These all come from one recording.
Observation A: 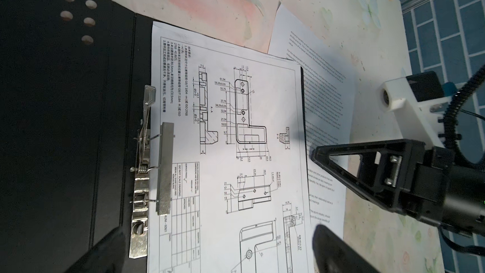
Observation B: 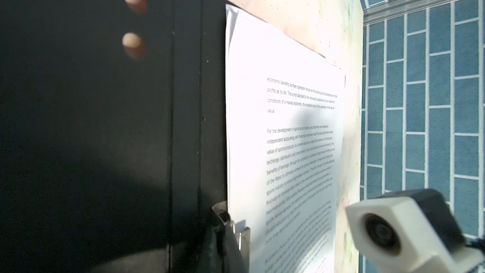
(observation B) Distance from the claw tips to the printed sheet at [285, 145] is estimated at 90 mm.
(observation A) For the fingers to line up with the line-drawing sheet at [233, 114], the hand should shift 20 mm to the right.
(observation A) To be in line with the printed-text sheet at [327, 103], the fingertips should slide 191 mm to the right.
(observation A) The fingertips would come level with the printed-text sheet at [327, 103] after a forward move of 239 mm.
